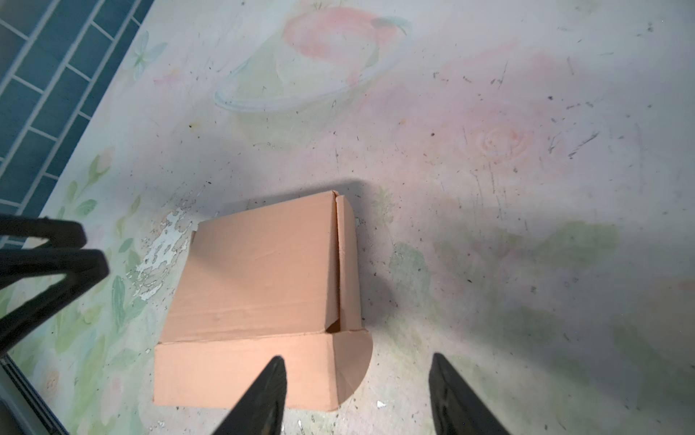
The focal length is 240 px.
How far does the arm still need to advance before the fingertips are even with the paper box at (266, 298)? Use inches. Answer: 2.8 inches.
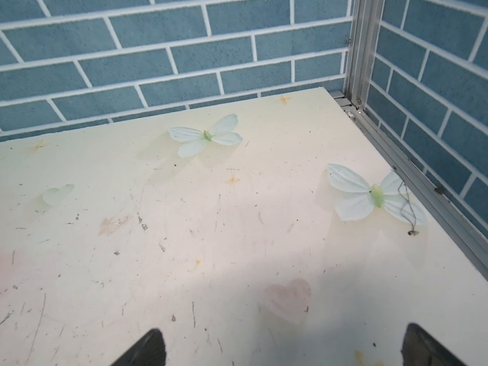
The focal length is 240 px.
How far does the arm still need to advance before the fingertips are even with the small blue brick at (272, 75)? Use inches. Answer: 15.8 inches.
